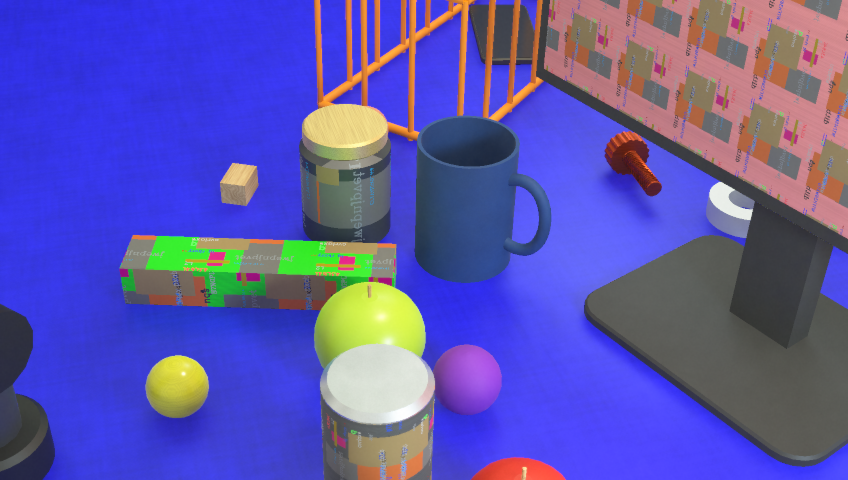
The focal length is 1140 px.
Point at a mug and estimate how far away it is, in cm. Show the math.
Position in the image: (471, 199)
Endpoints: (483, 117), (483, 280)
Span in the image = 280 − 117 = 163 px
Actual span ≈ 13.2 cm
Depth = focal length × actual span / span in the image = 1140 × 13.2 / 163 = 92.3 cm
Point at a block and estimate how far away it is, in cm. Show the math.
Position in the image: (239, 184)
Endpoints: (236, 204), (241, 164)
Span in the image = √((241 − 236)² + (204 − 164)²) = 40 px
Actual span ≈ 3.7 cm
Depth = focal length × actual span / span in the image = 1140 × 3.7 / 40 = 105.5 cm
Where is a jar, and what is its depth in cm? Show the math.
Position in the image: (345, 175)
Endpoints: (345, 104), (345, 241)
Span in the image = 241 − 104 = 137 px
Actual span ≈ 11.3 cm
Depth = focal length × actual span / span in the image = 1140 × 11.3 / 137 = 94.0 cm
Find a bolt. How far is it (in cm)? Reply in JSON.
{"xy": [632, 160], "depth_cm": 103.1}
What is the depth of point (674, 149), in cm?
85.5
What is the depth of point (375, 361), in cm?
66.1
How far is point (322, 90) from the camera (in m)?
1.130
